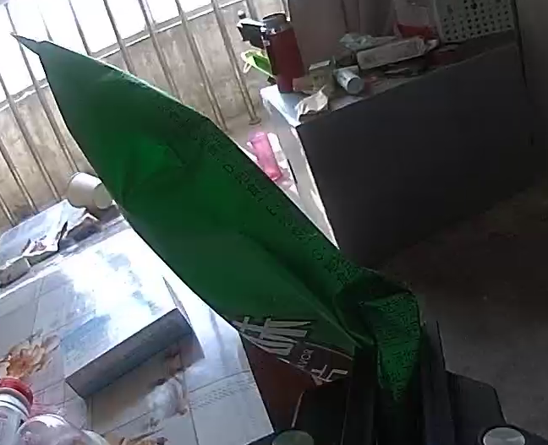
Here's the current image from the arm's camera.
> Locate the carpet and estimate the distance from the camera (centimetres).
I can't tell, because I don't see any carpet.
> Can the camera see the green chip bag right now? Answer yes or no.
Yes
